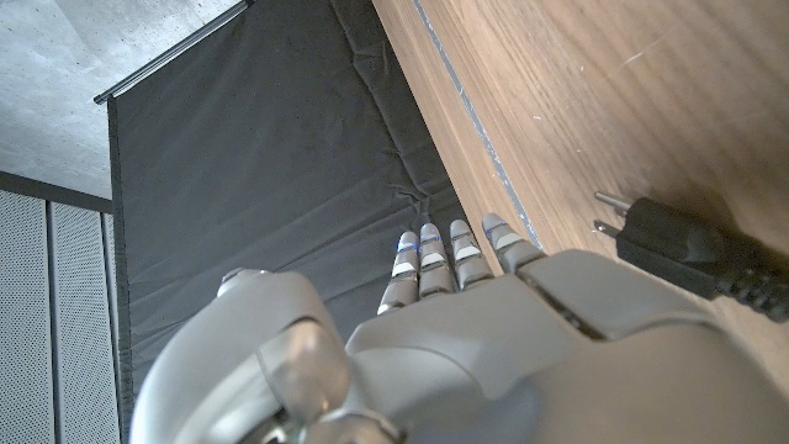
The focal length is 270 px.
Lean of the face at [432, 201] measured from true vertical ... 2 deg
